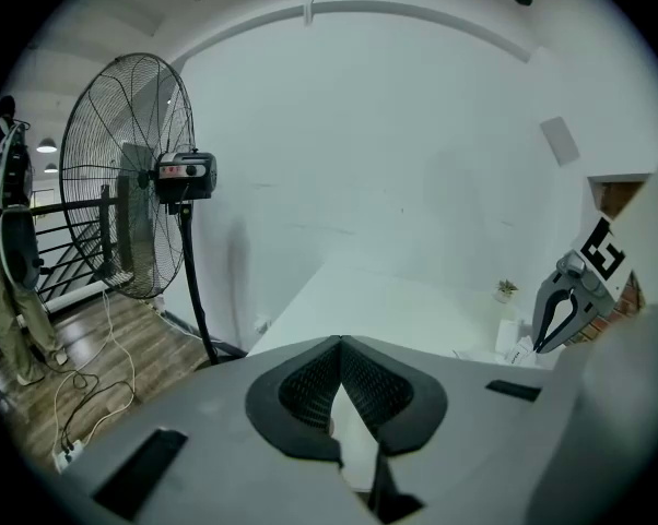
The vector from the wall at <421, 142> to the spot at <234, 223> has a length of 78.8 cm.
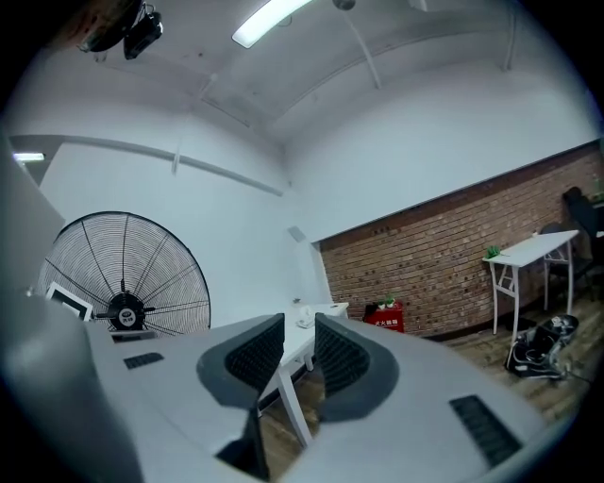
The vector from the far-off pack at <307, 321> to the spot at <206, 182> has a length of 129.2 cm.
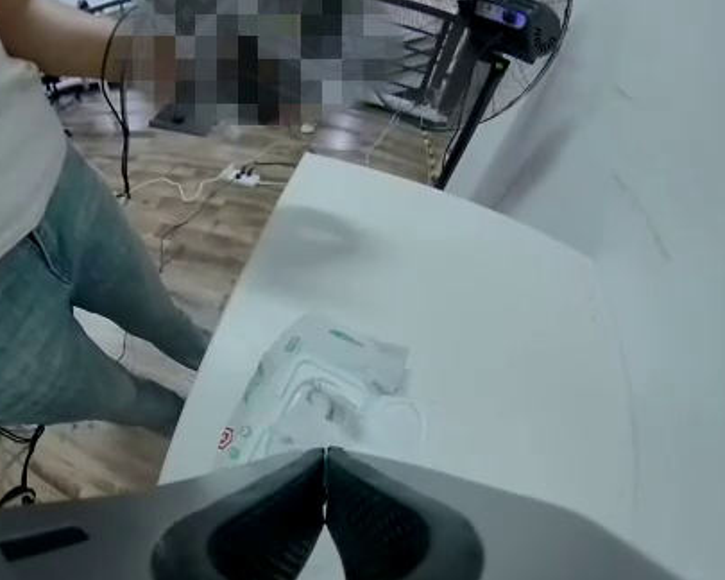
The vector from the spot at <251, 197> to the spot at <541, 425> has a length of 139.3 cm.
